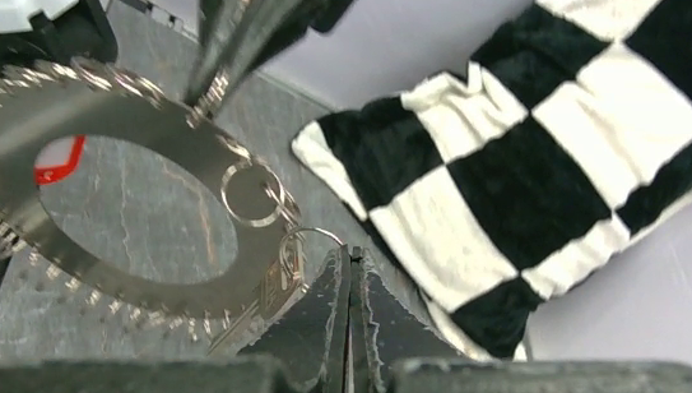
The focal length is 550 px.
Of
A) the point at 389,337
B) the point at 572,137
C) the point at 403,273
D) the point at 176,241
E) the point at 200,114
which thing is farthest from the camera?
the point at 403,273

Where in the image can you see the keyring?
[233, 206]

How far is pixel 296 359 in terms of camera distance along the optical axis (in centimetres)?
7.7

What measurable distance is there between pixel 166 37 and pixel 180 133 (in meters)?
0.52

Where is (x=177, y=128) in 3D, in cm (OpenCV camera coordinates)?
(-5.7, -2.3, 18.8)

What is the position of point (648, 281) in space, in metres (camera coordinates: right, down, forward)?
(0.426, 0.119, 0.763)

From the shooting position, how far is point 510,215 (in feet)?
2.11

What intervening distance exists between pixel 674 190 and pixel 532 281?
8.26 inches

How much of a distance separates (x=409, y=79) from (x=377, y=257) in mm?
296

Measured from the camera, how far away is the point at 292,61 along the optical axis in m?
0.79

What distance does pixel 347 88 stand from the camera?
0.85m

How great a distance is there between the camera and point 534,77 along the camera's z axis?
25.41 inches

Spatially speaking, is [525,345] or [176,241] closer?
[176,241]

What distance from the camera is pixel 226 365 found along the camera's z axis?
3.4 cm

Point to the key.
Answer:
(265, 297)

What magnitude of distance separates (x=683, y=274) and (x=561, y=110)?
31.1cm

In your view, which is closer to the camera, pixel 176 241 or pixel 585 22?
pixel 176 241

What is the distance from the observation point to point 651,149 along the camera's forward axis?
62.3cm

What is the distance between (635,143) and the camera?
619 millimetres
